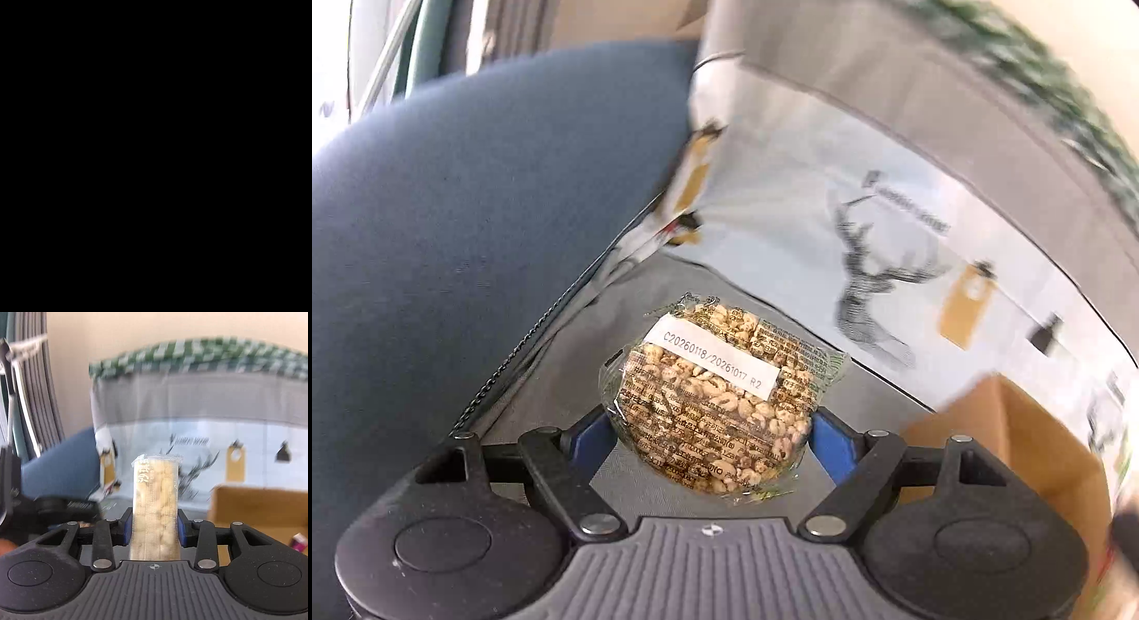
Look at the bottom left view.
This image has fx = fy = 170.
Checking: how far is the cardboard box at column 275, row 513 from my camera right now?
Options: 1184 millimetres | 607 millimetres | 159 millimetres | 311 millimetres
311 millimetres
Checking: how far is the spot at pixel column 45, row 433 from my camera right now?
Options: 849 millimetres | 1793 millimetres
849 millimetres
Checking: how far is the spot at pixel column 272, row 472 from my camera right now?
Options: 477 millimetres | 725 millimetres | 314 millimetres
477 millimetres
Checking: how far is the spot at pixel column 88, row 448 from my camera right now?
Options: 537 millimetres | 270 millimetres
537 millimetres
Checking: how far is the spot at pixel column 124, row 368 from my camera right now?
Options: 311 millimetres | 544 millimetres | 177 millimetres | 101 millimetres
544 millimetres
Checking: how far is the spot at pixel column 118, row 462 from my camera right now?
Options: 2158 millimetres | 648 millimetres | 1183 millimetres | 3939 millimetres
648 millimetres
